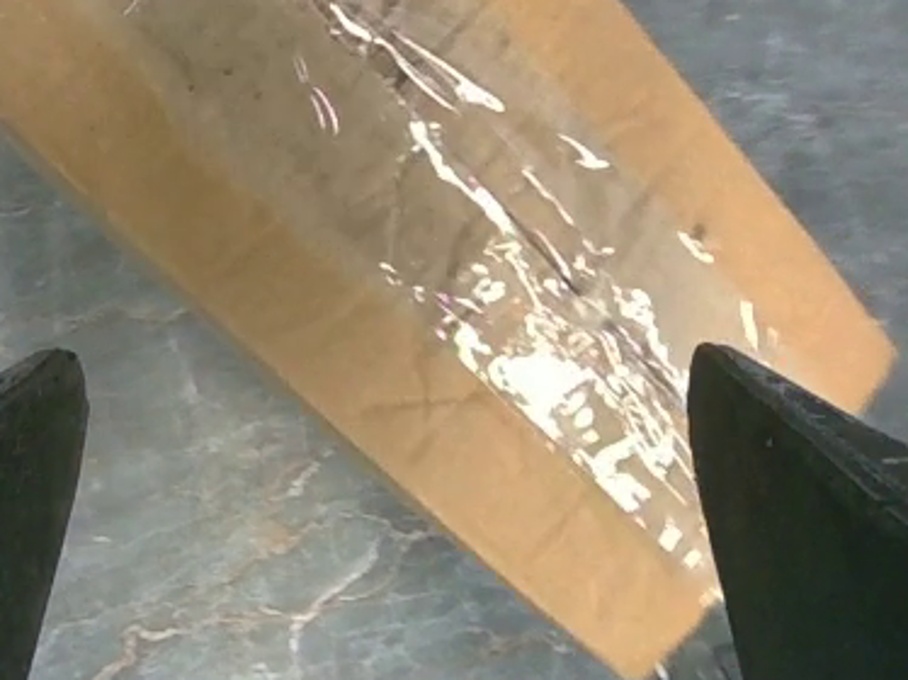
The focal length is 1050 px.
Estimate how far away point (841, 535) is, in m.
0.098
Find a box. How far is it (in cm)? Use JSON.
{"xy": [331, 81], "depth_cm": 18.1}
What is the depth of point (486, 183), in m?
0.192
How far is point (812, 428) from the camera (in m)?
0.109
